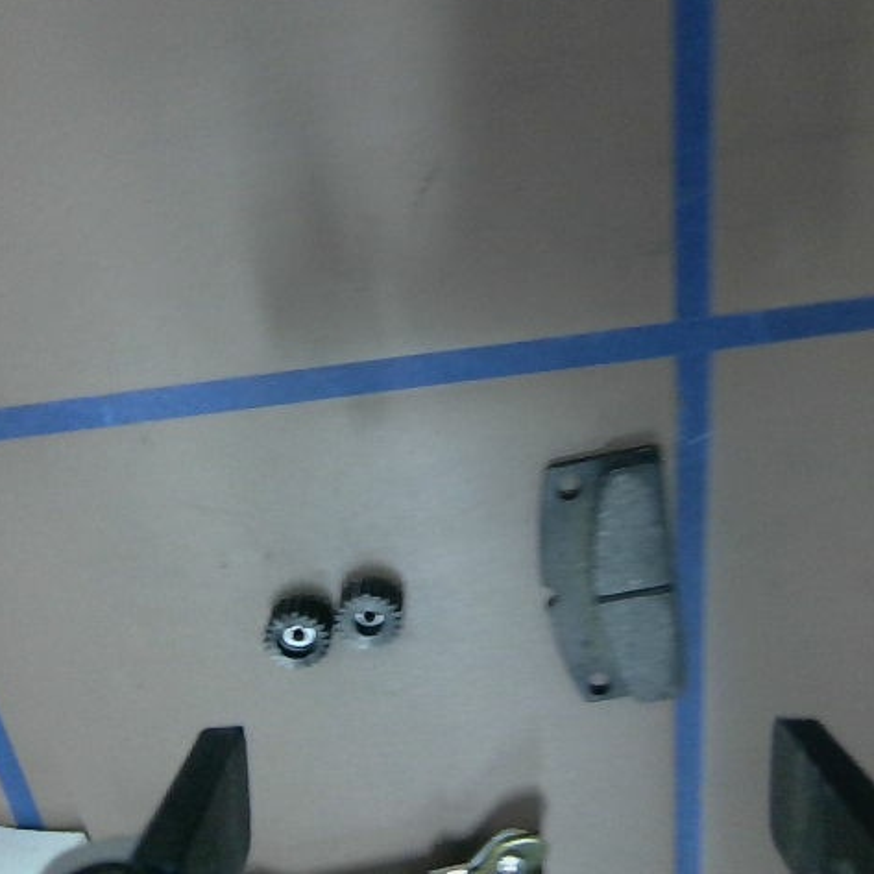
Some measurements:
Query: left/right distance from the fingertips to the gear near 303,619
Tell me briefly.
Result: It's 56 millimetres to the left.
Query: I need the approach-axis distance from the fingertips to the gear near 303,619. Tell me briefly.
Result: Estimated 111 millimetres.
